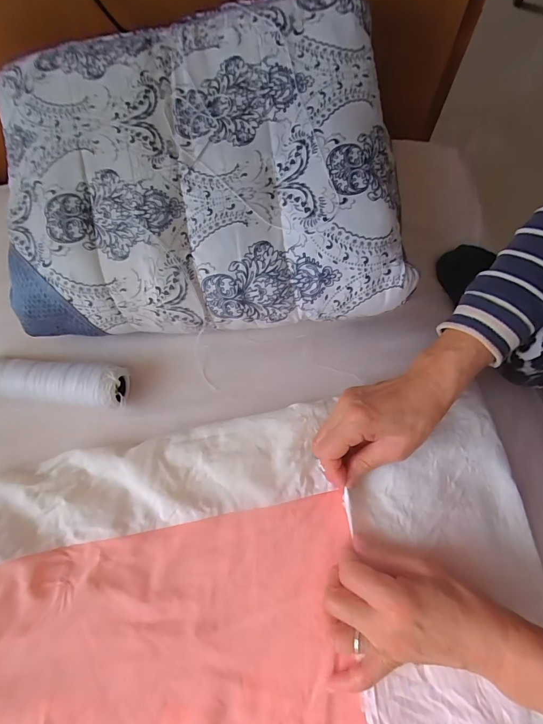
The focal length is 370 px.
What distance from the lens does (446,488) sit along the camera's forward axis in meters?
0.314

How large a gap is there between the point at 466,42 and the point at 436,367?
1.292 feet

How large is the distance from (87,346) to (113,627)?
0.249 metres

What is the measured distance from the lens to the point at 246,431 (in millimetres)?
333

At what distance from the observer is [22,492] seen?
0.306m

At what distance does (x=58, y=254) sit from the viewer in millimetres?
293

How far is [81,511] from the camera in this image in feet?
0.999

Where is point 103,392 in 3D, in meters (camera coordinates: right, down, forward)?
(-0.150, 0.027, 0.324)

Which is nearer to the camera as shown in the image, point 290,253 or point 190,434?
point 290,253

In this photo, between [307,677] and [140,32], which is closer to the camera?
[307,677]

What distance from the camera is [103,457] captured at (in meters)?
0.319

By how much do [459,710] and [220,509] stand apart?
22.8 centimetres

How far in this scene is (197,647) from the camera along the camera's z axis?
0.925ft

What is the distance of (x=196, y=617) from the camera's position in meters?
0.290

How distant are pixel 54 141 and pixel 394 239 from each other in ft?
0.952

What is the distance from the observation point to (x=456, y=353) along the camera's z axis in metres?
0.283

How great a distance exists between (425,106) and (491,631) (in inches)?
21.66

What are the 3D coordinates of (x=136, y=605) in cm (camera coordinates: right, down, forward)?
(-10.9, 19.5, 28.9)

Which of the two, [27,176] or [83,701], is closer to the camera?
[83,701]

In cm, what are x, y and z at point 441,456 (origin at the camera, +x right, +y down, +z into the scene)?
(14.9, 8.3, 32.3)

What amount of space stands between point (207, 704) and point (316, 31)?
1.729 feet
